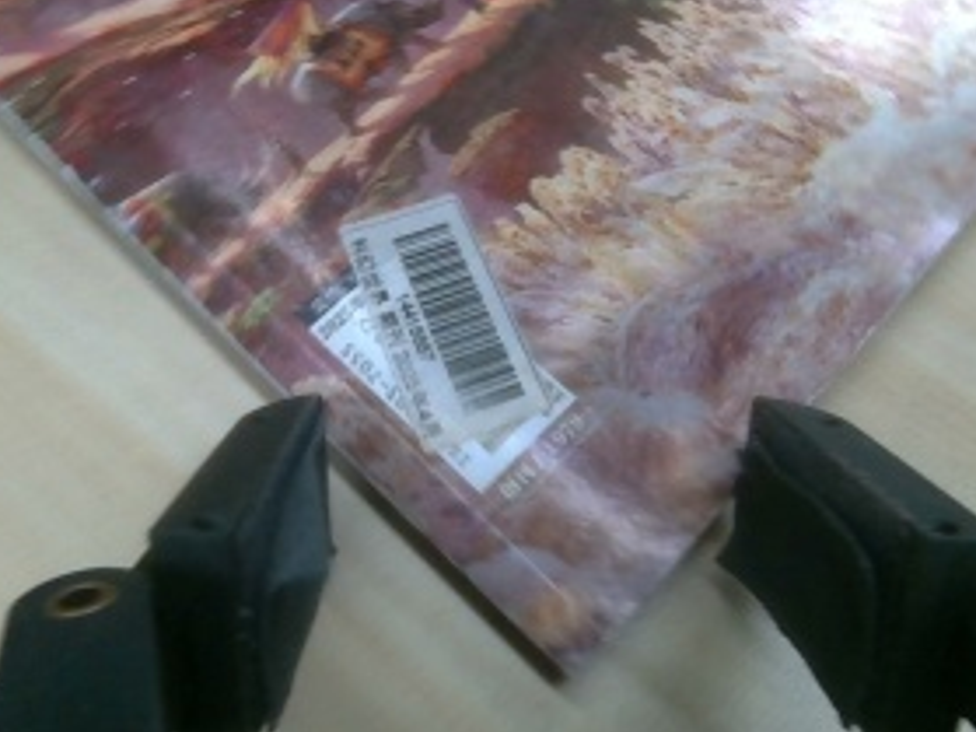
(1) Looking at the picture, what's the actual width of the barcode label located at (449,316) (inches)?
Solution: approx. 0.7 inches
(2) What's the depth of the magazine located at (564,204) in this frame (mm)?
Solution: approx. 124 millimetres
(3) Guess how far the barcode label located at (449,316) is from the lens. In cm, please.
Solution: approx. 11.5 centimetres
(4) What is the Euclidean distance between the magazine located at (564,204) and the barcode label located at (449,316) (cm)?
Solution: approx. 2.8 centimetres
